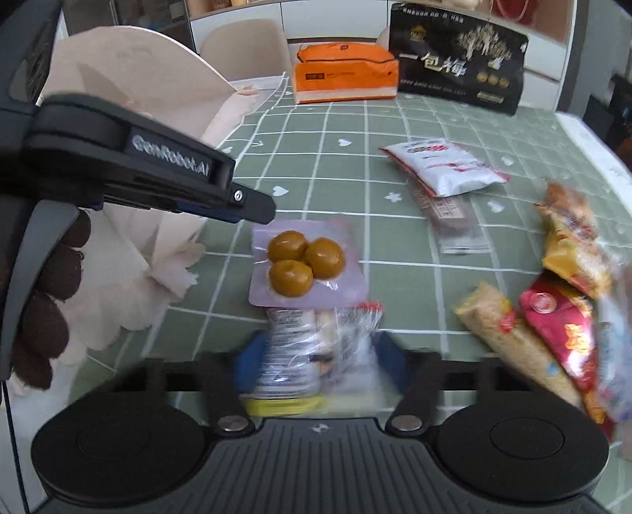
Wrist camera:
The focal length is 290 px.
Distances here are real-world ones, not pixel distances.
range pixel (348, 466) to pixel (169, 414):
1.6in.
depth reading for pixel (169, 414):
2.1in.
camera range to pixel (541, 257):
7.9in.
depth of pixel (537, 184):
10.4in.
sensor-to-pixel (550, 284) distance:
6.2in.
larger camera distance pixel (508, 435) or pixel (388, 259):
Pixel (388, 259).
